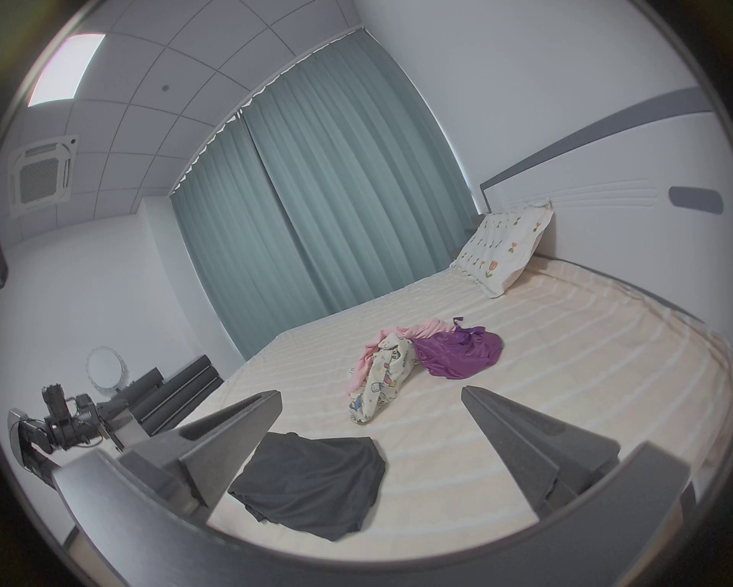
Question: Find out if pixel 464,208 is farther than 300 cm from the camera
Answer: Nope.

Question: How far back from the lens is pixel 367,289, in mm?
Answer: Roughly 1879 mm.

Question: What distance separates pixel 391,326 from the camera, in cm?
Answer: Roughly 91.9 cm.

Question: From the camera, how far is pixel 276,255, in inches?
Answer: Roughly 77.2 in.

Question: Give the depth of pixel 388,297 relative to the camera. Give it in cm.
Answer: Roughly 137.0 cm.

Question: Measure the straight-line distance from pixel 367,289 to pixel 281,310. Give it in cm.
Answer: Roughly 105.0 cm.

